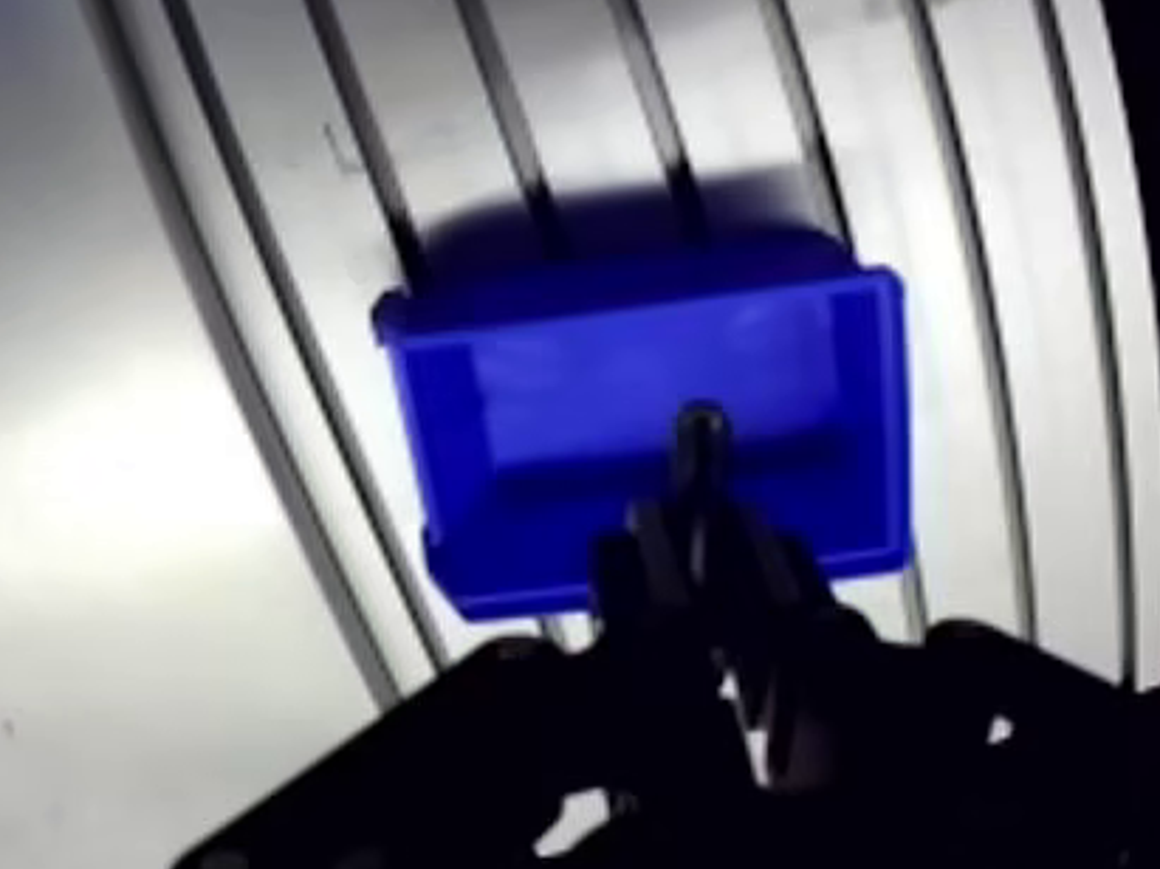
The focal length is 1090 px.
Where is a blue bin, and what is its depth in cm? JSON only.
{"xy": [565, 458], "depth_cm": 41.2}
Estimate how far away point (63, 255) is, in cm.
38.6
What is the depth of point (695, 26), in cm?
34.9
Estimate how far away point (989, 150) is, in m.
0.35
